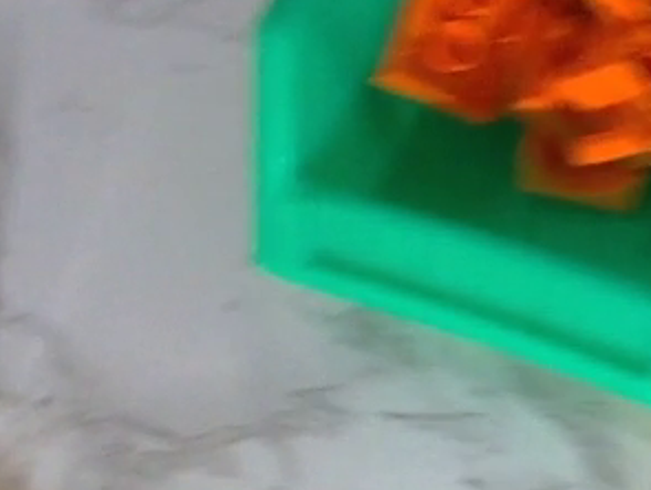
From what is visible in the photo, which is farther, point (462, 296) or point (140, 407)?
point (140, 407)

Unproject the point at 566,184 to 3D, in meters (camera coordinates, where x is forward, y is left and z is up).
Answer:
(0.228, -0.065, 0.016)

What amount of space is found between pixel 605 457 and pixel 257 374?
9.8 centimetres

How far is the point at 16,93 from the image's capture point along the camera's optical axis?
313 mm

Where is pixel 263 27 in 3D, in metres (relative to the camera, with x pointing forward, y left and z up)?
(0.199, 0.013, 0.049)

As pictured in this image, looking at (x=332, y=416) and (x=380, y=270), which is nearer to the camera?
(x=380, y=270)

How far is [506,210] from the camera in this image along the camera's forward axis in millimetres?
245

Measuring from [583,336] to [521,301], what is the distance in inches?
0.64

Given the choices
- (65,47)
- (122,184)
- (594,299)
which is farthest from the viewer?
(65,47)

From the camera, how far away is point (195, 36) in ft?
0.99

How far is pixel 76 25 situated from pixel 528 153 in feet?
0.58

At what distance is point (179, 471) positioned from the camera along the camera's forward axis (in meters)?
0.24

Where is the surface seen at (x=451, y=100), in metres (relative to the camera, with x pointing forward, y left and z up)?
(0.223, -0.033, 0.037)

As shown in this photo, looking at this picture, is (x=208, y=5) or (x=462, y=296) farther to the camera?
(x=208, y=5)

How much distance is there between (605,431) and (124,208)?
0.529ft

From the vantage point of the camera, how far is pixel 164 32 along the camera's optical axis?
30.7 cm

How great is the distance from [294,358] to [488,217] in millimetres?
68

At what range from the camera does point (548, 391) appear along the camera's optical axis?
22.5cm

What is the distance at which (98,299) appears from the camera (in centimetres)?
27.2

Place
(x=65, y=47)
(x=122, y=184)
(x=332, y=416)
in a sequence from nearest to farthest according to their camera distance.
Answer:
1. (x=332, y=416)
2. (x=122, y=184)
3. (x=65, y=47)

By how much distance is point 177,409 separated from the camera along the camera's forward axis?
9.89 inches

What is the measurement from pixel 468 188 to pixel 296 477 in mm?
95

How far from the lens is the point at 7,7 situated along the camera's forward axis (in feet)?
1.08
